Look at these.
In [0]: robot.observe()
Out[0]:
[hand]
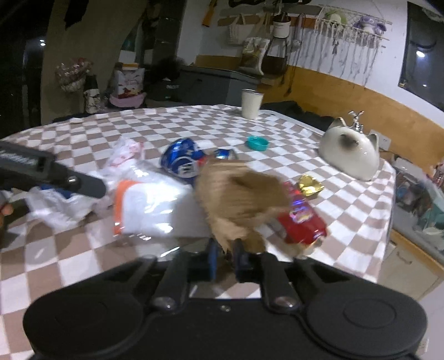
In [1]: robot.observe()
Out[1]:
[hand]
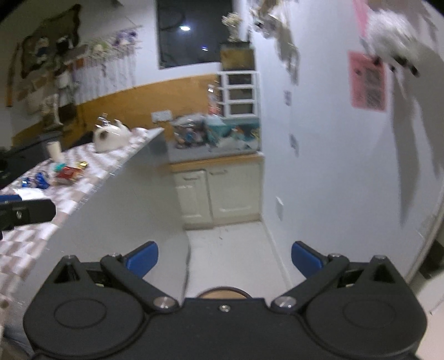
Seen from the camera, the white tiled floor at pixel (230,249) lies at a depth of 126 centimeters.
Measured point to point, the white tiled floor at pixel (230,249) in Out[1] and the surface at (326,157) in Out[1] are 91 centimeters apart.
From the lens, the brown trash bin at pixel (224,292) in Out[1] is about 71 centimeters away.
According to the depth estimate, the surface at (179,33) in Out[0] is 174 centimeters from the camera.
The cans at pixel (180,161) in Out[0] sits 26 centimeters from the camera.
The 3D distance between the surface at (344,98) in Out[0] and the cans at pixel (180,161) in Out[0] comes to 140 centimeters.
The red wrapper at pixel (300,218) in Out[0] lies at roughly 21 centimeters from the camera.
